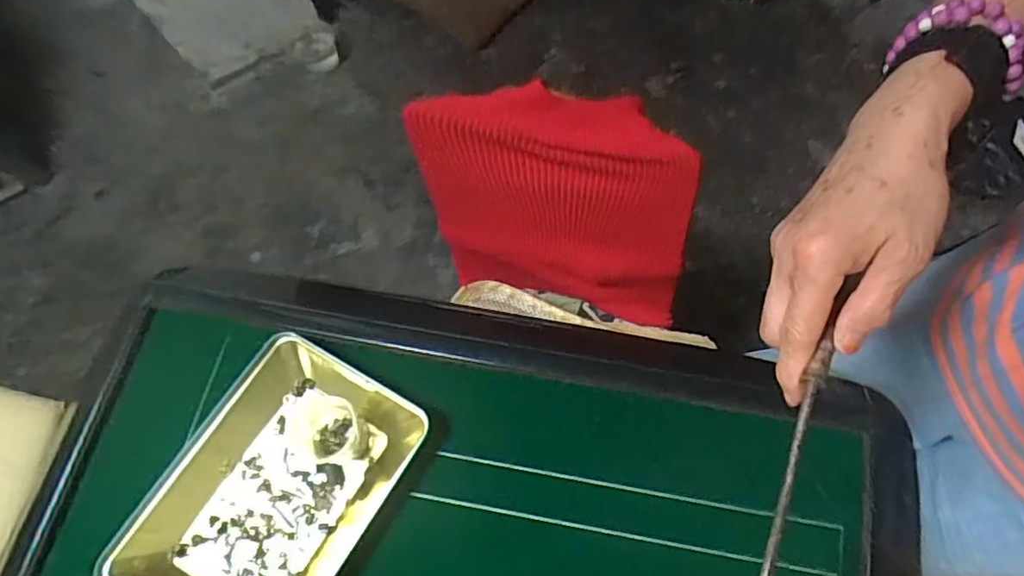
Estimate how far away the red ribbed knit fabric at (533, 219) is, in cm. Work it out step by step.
Endpoints: (417, 163), (702, 163)
Actual span ≈ 40.3 cm
Apparent span = 702 - 417 = 285 px
Focal length ≈ 590 px
Distance = focal length · actual span / apparent span = 590 · 40.3 / 285 = 83.4 cm
